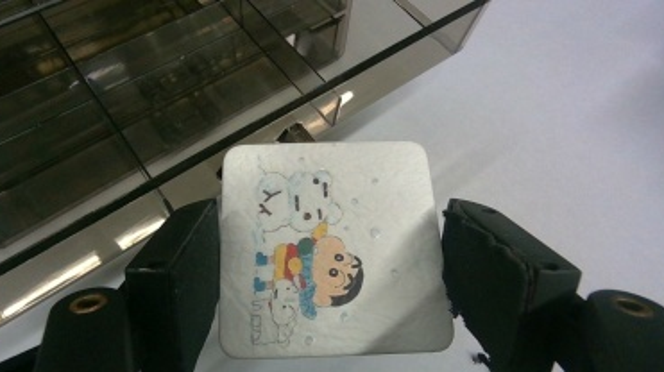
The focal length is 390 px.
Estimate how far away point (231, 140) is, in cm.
11.8
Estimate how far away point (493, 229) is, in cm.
7.7
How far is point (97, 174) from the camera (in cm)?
20.2
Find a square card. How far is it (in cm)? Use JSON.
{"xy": [333, 290], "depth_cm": 8.6}
